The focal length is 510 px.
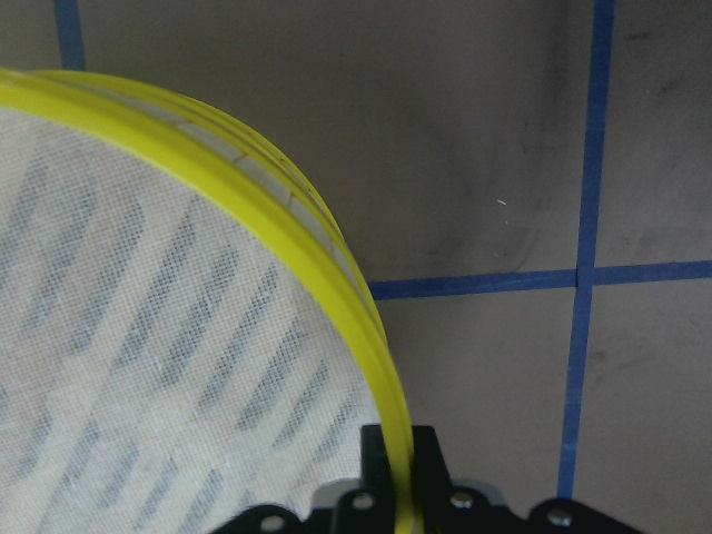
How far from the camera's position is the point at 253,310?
158mm

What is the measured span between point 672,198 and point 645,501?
0.616ft

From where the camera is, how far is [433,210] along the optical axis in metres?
0.256

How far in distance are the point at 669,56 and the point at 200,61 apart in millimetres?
222

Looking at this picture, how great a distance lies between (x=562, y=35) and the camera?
241 mm

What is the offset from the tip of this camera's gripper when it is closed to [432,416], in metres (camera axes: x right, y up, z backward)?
(0.028, -0.025, -0.126)

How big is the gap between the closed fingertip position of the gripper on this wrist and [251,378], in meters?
0.052

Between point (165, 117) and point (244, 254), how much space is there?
0.049 m

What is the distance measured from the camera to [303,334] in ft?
0.529

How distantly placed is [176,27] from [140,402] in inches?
6.26

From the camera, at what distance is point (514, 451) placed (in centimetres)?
29.7

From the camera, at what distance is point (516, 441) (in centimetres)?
29.5

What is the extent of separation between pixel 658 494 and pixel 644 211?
0.180m

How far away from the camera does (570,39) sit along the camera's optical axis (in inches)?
9.52

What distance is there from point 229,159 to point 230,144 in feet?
0.036

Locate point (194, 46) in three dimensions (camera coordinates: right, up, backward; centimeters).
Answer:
(-7.4, 9.6, -22.6)

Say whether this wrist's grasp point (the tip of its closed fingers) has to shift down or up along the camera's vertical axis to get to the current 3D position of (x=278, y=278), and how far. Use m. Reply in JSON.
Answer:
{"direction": "up", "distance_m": 0.056}

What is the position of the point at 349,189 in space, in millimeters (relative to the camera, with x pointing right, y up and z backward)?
(-6, 36, -249)

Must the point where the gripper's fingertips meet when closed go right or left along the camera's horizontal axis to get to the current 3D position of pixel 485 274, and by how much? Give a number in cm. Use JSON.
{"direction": "right", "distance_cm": 5.3}

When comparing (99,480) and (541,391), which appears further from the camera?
(541,391)

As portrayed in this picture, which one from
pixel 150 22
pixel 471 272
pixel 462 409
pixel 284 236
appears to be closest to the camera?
pixel 284 236

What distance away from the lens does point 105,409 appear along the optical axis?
165 mm

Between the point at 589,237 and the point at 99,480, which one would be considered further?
the point at 589,237

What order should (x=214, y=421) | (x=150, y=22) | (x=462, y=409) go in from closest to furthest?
(x=214, y=421), (x=150, y=22), (x=462, y=409)

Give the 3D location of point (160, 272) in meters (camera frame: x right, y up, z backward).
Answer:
(-0.060, -0.002, -0.153)

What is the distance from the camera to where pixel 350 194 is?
25.0 centimetres

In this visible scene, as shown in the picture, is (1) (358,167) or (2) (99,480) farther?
(1) (358,167)
